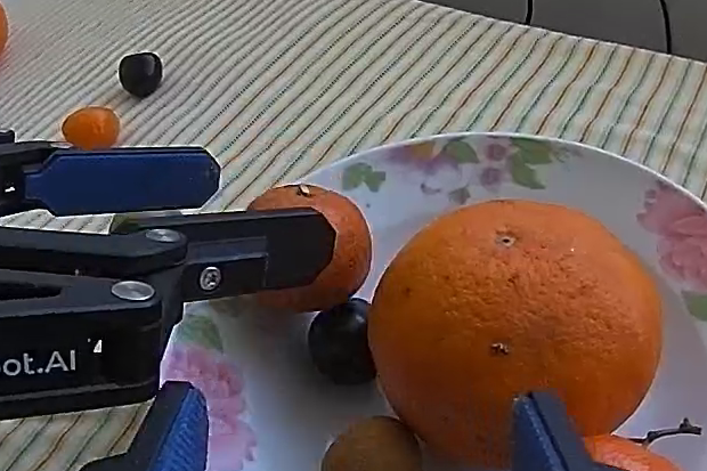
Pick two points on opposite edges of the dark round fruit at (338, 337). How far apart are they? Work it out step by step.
Physical span ≈ 2.4 cm
Edges: (335, 306), (343, 386)
Span in the image = √((343 − 335)² + (386 − 306)²) = 80 px
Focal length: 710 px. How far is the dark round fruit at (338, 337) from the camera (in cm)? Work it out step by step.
Distance from the camera = focal length × physical span ÷ span in the image = 710 × 2.4 ÷ 80 = 21.3 cm
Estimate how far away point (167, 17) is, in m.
0.421
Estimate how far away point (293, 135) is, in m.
0.313
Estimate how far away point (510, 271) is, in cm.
15.5
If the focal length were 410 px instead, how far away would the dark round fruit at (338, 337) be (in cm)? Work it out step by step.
Distance from the camera = focal length × physical span ÷ span in the image = 410 × 2.4 ÷ 80 = 12.3 cm
